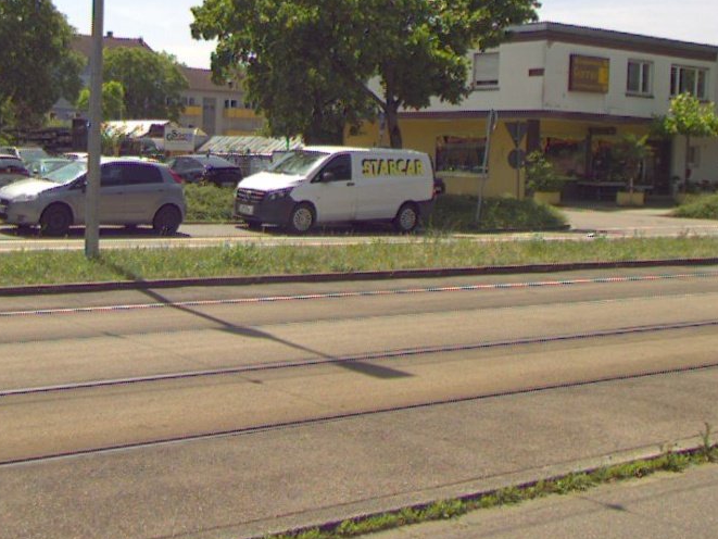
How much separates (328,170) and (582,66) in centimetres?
2437

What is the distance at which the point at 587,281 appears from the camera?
14.5 meters

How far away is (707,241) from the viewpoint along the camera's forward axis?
20.2m

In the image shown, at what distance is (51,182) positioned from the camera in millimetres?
19886

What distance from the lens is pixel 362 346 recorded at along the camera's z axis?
9069 millimetres

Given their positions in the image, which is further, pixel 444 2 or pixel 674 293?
pixel 444 2

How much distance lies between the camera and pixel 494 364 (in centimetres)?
848

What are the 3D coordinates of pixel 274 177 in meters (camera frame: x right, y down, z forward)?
(-1.90, -1.92, 23.49)

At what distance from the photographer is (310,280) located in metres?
12.9

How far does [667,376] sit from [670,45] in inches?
1762

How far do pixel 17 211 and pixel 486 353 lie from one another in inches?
519

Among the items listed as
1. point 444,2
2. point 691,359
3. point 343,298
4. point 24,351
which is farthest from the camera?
point 444,2

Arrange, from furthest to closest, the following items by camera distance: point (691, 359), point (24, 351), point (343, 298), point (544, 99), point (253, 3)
point (544, 99) → point (253, 3) → point (343, 298) → point (691, 359) → point (24, 351)

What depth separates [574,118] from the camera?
49357mm

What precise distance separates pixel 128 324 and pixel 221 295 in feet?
7.14

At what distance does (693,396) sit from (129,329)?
13.7 ft

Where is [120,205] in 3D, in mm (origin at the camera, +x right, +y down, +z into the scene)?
(-4745, -1197, 20761)

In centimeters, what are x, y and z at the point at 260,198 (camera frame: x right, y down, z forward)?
(-220, -149, 2349)

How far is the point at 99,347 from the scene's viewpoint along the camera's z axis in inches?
312

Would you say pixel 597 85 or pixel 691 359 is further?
pixel 597 85

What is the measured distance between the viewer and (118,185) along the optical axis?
20.7 metres

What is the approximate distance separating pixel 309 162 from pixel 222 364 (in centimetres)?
1643

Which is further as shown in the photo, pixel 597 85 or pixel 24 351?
pixel 597 85
